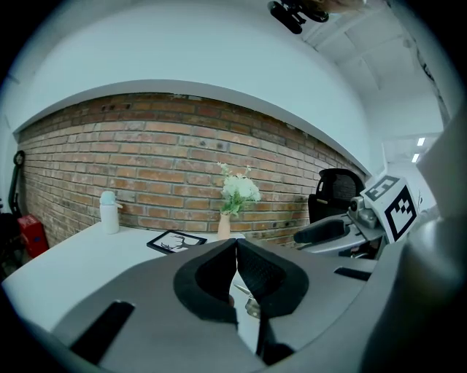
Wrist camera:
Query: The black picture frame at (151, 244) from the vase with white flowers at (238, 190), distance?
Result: ~388 mm
